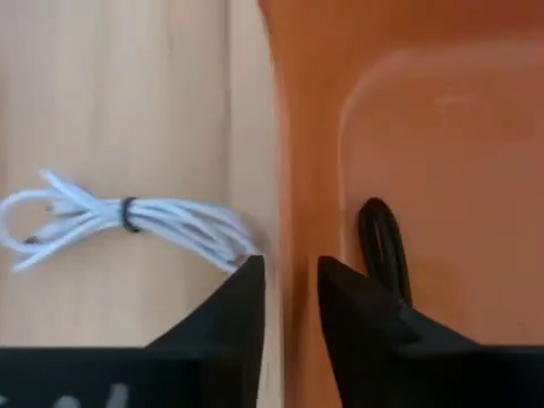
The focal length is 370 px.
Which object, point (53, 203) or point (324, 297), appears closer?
point (324, 297)

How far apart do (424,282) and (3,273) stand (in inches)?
8.03

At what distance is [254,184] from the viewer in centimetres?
17.4

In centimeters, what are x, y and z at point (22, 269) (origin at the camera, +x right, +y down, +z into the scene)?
(-12.1, 3.1, 17.2)

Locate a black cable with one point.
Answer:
(382, 245)

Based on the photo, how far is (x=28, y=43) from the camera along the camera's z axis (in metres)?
0.20

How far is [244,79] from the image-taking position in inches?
7.06

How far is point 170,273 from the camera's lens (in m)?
0.17

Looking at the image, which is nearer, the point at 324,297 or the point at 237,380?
the point at 237,380

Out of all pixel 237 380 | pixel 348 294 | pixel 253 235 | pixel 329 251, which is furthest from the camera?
pixel 253 235

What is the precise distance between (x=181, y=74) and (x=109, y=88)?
4.0cm

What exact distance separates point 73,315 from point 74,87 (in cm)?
11.8

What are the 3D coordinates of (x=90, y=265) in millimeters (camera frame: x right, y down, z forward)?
(-91, 31, 180)

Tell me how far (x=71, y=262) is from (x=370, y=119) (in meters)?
0.16

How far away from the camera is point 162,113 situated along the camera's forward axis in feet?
0.60

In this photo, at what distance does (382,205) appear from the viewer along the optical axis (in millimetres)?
150

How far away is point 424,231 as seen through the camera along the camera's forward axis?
0.15 meters

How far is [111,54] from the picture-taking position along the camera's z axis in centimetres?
19.0
